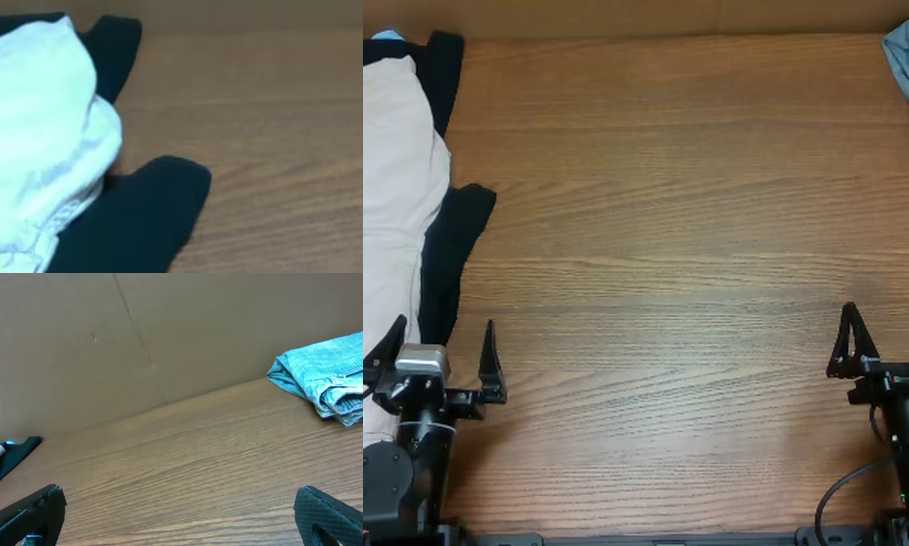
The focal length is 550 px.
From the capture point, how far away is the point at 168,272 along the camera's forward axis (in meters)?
0.318

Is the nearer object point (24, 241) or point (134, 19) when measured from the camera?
point (24, 241)

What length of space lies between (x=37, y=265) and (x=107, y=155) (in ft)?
0.290

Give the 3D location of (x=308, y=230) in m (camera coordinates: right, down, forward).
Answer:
(0.080, 0.058, 0.340)

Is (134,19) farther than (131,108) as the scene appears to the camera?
Yes

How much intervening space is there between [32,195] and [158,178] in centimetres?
8.0

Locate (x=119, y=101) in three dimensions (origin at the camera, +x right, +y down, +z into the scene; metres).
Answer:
(-0.053, -0.031, 0.478)

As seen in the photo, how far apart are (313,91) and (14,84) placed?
0.826 ft

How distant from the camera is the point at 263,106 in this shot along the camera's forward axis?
46.3cm

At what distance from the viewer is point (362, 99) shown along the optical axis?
0.464 meters

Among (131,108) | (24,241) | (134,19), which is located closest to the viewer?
(24,241)

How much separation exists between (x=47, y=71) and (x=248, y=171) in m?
0.177

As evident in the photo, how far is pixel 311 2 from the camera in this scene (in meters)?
0.588

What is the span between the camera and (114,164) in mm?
403

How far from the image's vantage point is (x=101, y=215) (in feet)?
1.056

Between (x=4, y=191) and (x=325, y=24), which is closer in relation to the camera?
(x=4, y=191)

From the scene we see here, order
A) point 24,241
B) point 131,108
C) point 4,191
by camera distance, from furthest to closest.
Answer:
point 131,108
point 4,191
point 24,241

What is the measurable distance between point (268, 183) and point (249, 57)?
7.64 inches

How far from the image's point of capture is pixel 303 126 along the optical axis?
0.434 m

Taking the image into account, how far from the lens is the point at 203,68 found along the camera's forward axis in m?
0.524

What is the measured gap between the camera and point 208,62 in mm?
534

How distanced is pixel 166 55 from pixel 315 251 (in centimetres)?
28.5

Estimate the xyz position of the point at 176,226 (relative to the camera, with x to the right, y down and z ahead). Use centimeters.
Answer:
(-0.2, 5.4, 33.4)
